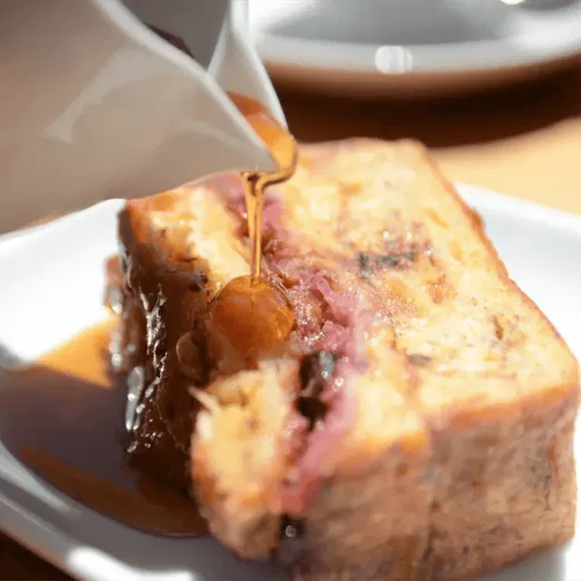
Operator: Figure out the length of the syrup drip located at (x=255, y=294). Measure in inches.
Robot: 2.4
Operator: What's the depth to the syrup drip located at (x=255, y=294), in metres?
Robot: 0.294
